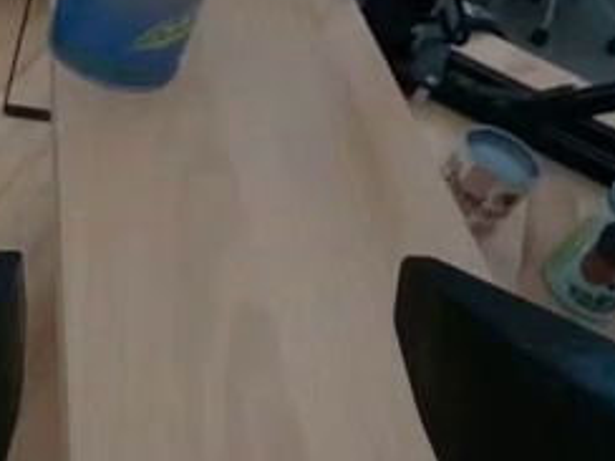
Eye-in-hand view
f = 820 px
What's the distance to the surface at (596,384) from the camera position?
Along the camera's viewing axis, the surface at (596,384) is 7.7 cm out.
